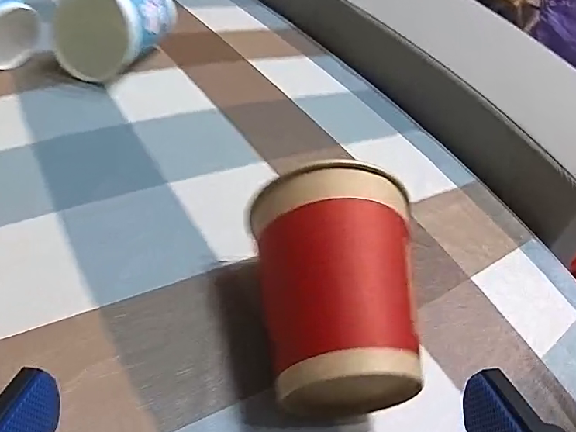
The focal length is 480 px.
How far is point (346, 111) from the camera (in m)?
0.35
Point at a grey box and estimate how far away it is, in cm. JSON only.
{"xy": [455, 81], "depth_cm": 32.9}
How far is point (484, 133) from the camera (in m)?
0.32
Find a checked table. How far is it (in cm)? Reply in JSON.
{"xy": [75, 205], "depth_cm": 22.3}
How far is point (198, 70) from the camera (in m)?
0.34
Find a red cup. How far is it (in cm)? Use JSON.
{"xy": [338, 297], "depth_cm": 15.3}
